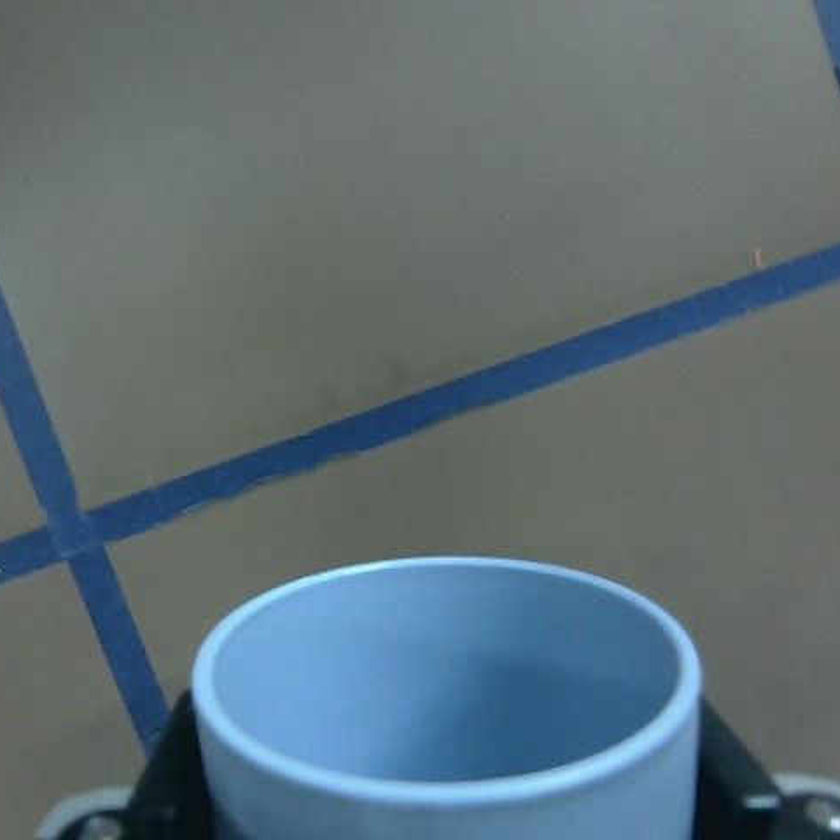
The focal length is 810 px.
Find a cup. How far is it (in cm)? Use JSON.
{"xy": [422, 699], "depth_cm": 15.8}
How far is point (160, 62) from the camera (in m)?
0.202
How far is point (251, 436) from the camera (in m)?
0.209
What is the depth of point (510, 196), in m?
0.213
